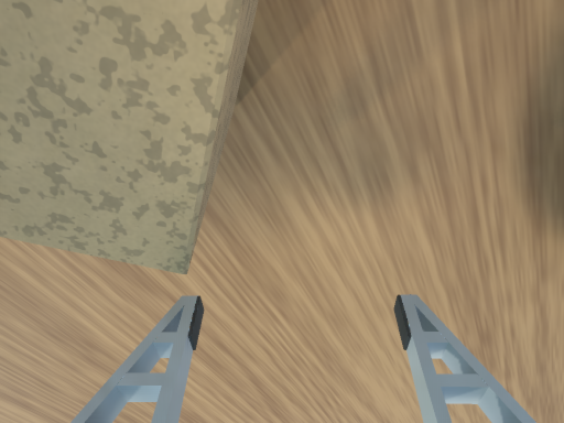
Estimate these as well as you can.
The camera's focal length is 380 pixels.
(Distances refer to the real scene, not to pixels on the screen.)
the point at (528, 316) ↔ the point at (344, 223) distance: 11.5 cm
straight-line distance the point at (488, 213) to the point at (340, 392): 16.2 cm
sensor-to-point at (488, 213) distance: 14.8 cm
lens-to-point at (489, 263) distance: 16.6 cm
